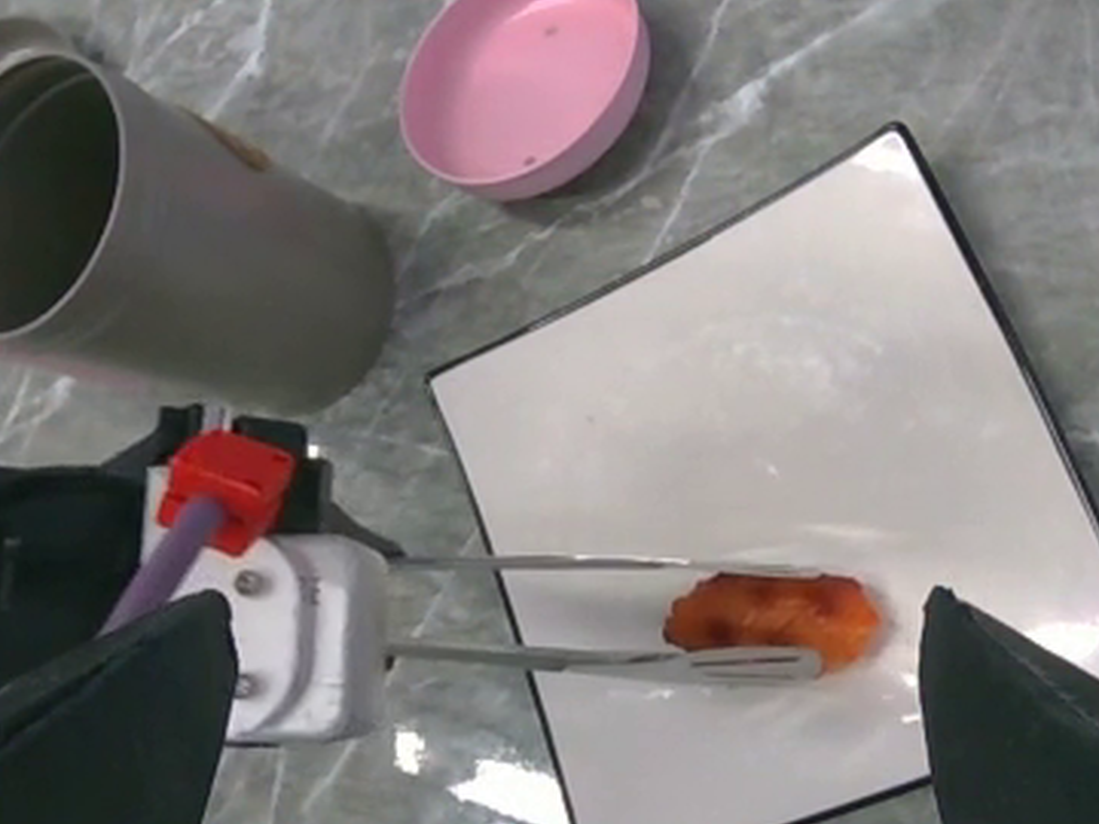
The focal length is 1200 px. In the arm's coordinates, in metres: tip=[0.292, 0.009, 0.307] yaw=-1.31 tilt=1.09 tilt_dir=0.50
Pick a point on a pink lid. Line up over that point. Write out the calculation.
Pink lid: at (523, 68)
Spot straight below the gripper: (971, 650)
Error right in the picture ≈ -0.174 m
Error up in the picture ≈ 0.250 m
Picture right, in the arm's axes = (cos(yaw), sin(yaw)) = (cos(-1.31), sin(-1.31)) = (0.258, -0.966)
Picture up, in the arm's axes = (-sin(yaw), cos(yaw)) = (0.966, 0.258)
Move = error right * picture right + error up * picture up = -0.174 * (0.258, -0.966) + 0.250 * (0.966, 0.258) = (0.197, 0.233) m
New position = tip + move = (0.292, 0.009) + (0.197, 0.233) = (0.489, 0.242) m
Distance to move = sqrt(0.197^2 + 0.233^2) = 0.305 m
Lined up already (within 0.02 m)? 0.305 >= 0.02, so no
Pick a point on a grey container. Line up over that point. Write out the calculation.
Grey container: at (148, 251)
Spot straight below the gripper: (971, 650)
Error right in the picture ≈ -0.246 m
Error up in the picture ≈ 0.136 m
Picture right, in the arm's axes = (cos(yaw), sin(yaw)) = (cos(-1.31), sin(-1.31)) = (0.258, -0.966)
Picture up, in the arm's axes = (-sin(yaw), cos(yaw)) = (0.966, 0.258)
Move = error right * picture right + error up * picture up = -0.246 * (0.258, -0.966) + 0.136 * (0.966, 0.258) = (0.068, 0.273) m
New position = tip + move = (0.292, 0.009) + (0.068, 0.273) = (0.360, 0.282) m
Distance to move = sqrt(0.068^2 + 0.273^2) = 0.281 m
Lined up already (within 0.02 m)? 0.281 >= 0.02, so no
